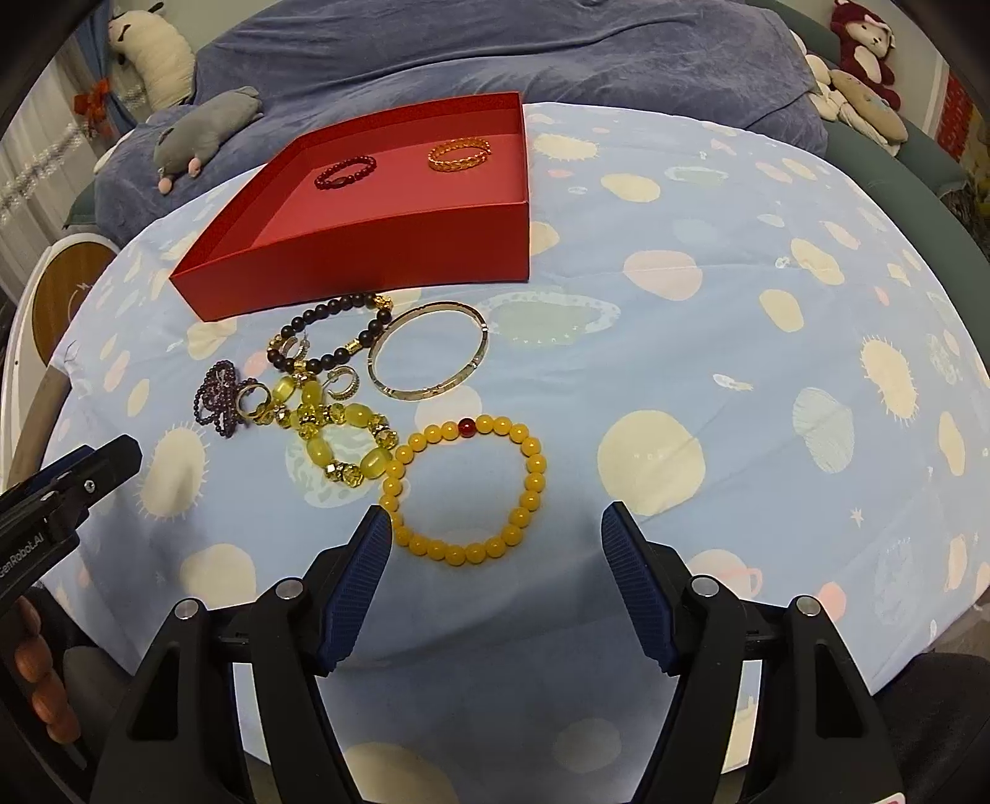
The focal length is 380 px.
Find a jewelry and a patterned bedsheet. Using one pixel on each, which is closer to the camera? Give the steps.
Jewelry: pixel (407, 316), depth ≈ 19.5 cm
Patterned bedsheet: pixel (727, 347), depth ≈ 16.8 cm
Comparison: 16.8 < 19.5
Answer: patterned bedsheet
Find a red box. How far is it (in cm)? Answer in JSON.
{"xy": [286, 241], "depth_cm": 16.6}
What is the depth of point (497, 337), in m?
0.182
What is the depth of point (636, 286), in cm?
19.1
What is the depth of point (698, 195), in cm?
23.8
